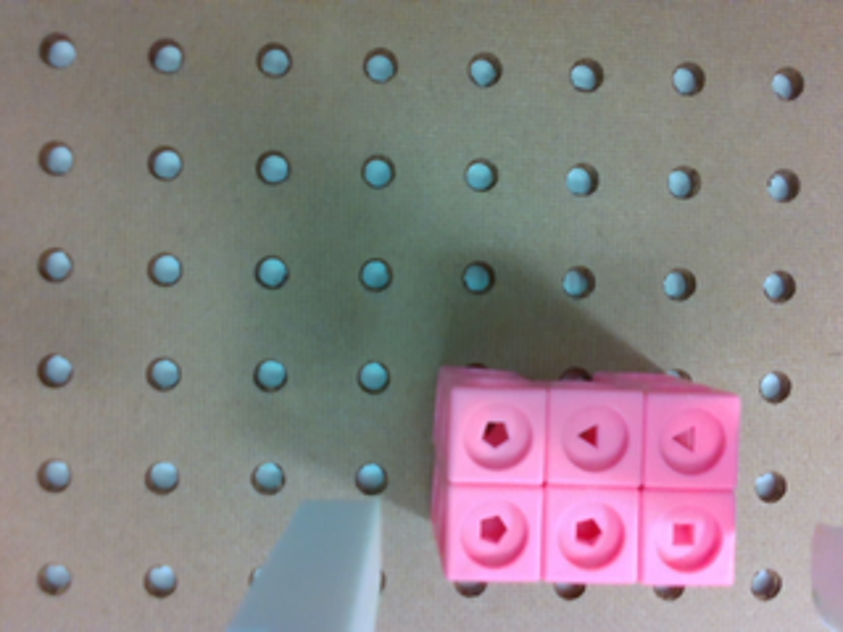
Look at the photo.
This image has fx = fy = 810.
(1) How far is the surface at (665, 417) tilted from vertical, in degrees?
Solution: 79°
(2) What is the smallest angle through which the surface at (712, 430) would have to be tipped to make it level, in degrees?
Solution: 19°
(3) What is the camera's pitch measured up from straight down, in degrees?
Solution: 4°
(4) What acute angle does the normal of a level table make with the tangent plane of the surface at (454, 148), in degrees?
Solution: 90°
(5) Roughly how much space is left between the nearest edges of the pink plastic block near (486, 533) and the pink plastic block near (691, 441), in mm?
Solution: 21 mm
